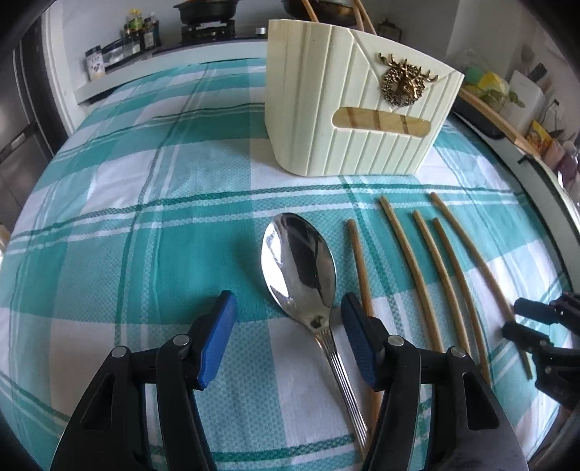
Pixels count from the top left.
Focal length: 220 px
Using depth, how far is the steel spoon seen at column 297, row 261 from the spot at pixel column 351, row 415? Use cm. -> 9 centimeters.
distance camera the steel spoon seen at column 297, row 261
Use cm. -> 12 centimeters.
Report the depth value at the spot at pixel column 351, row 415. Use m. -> 0.09 meters.
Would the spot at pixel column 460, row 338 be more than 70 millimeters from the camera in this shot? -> Yep.
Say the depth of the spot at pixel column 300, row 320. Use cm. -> 11 centimeters.
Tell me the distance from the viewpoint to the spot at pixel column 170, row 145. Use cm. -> 20 centimeters.
